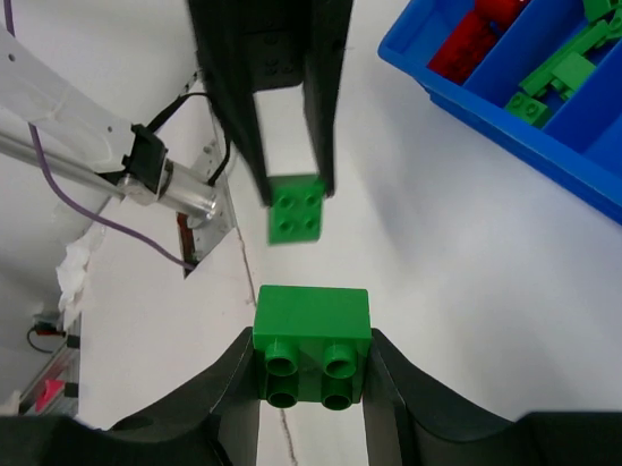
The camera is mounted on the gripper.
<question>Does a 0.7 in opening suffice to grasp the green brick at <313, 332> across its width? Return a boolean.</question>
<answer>false</answer>
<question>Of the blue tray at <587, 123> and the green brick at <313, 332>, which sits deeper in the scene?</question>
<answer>the blue tray</answer>
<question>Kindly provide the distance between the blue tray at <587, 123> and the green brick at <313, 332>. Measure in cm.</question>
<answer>28.0 cm</answer>
